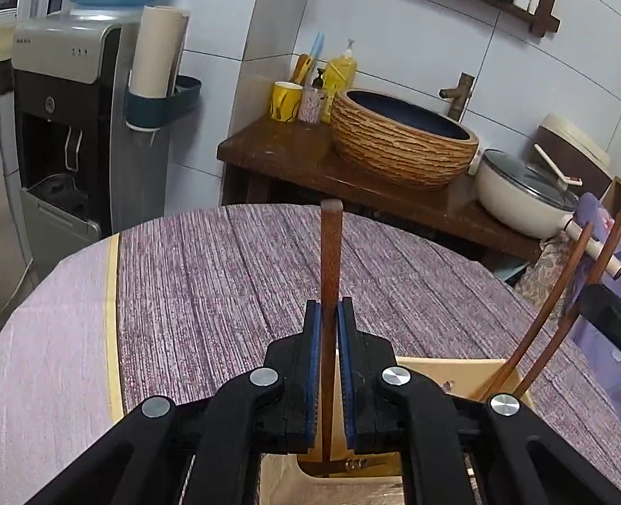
Along the camera's viewing axis, the surface at <243, 469> is 2.1 in out.
Along the camera's viewing axis, the surface at <472, 362> is 7.4 in out.
Along the camera's viewing axis, the surface at <515, 110> is 36.8 in out.
Along the camera's viewing axis, the surface at <247, 366> is 12.7 in out.
